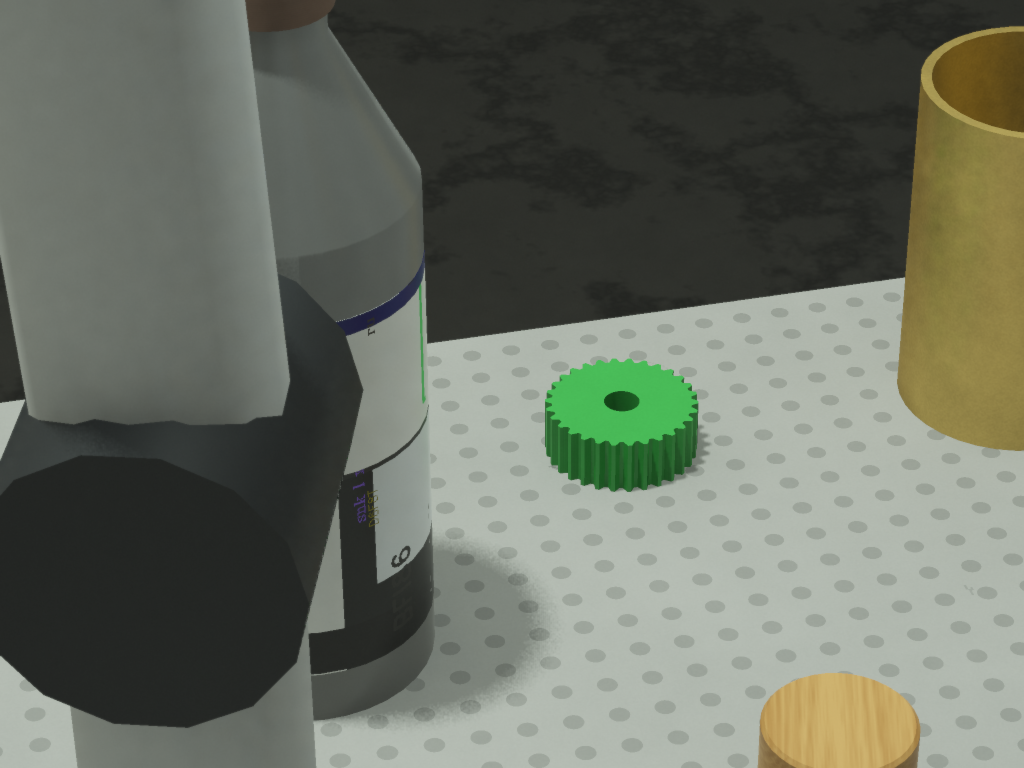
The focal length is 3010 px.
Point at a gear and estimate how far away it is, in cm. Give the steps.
Location: (621, 424)
Edge pixels: (545, 424), (697, 424)
Span in the image = 697 − 545 = 152 px
Physical span ≈ 4.3 cm
Distance = focal length × physical span ÷ span in the image = 3010 × 4.3 ÷ 152 = 85.2 cm
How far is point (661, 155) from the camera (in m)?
2.552
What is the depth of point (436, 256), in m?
2.422
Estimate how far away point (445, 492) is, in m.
0.847
